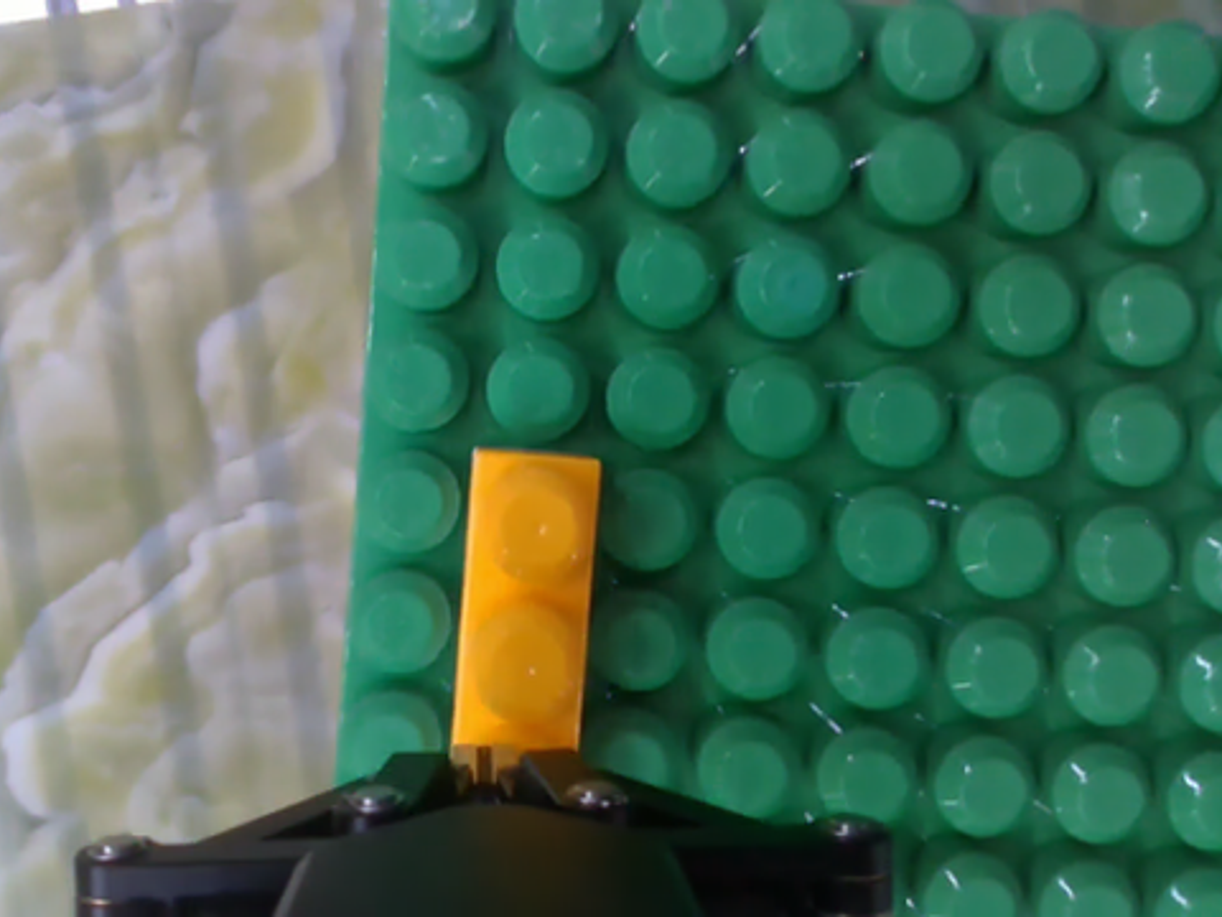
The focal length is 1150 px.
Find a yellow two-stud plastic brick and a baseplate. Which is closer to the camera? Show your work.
Yellow two-stud plastic brick: pixel (535, 492), depth ≈ 26.6 cm
Baseplate: pixel (851, 263), depth ≈ 30.5 cm
Depths: 26.6 < 30.5
Closer to the camera: yellow two-stud plastic brick
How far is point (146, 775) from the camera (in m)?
0.361
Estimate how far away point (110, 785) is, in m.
0.361
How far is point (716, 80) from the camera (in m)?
0.299
